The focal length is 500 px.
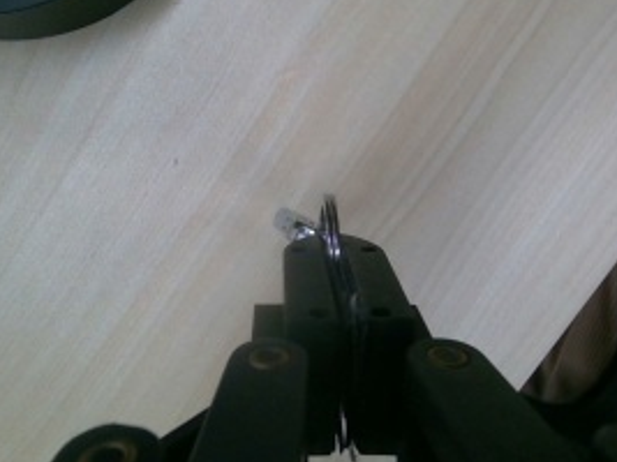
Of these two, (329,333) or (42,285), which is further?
(42,285)

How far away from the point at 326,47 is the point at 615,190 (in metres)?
0.121

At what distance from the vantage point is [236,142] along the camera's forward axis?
17.5 centimetres

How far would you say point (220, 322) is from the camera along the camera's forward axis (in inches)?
7.15

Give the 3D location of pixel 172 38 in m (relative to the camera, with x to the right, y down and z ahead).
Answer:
(-0.046, -0.065, 0.169)

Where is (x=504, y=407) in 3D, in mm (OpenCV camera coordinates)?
(24, 22, 62)

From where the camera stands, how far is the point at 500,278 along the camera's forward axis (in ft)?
0.632

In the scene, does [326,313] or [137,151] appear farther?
[137,151]

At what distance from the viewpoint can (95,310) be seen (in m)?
0.175

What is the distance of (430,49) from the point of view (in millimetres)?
181

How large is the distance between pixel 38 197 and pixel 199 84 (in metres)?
0.068

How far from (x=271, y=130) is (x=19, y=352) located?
0.395 ft

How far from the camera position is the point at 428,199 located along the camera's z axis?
0.611 ft

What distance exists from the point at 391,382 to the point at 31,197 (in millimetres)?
144

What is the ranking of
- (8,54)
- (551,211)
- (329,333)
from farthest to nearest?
1. (551,211)
2. (8,54)
3. (329,333)

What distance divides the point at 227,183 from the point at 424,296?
0.275 ft

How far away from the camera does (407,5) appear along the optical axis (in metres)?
0.178

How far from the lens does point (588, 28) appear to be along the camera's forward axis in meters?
0.187

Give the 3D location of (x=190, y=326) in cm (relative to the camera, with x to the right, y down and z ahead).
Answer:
(-4.3, 3.5, 18.0)

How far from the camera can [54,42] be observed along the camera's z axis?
0.163 m

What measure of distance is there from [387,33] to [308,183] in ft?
0.193

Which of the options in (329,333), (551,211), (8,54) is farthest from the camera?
(551,211)

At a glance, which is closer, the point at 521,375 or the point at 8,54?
the point at 8,54
